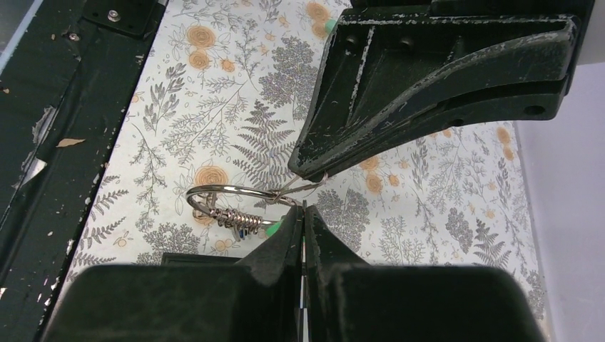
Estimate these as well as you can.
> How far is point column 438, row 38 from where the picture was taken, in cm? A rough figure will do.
13 cm.
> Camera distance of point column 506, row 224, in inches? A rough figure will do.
22 in.
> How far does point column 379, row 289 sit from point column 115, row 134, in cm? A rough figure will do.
40 cm.
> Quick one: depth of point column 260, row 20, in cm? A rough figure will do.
49 cm.
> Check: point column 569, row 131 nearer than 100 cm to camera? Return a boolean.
True
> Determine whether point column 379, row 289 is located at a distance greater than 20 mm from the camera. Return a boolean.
True
